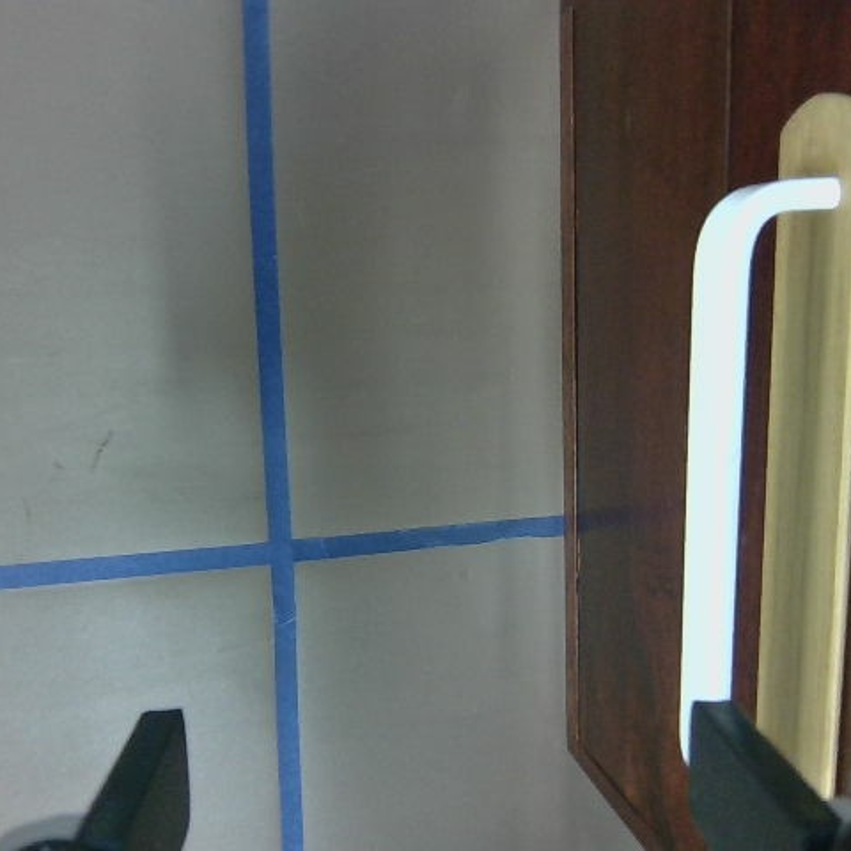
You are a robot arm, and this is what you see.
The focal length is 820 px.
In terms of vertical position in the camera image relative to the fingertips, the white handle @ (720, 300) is further up.
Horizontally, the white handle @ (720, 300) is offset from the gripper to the right.
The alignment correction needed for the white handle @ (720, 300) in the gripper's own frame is 7.3cm to the right and 8.4cm up.
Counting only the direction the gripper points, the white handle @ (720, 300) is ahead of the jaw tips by 5.1cm.
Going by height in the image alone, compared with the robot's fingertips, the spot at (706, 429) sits higher.
